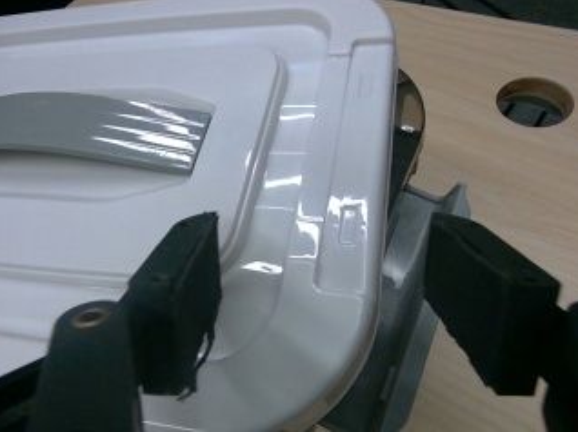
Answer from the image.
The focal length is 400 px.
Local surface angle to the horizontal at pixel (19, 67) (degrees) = 8
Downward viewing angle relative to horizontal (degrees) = 57
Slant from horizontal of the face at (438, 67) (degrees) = 0
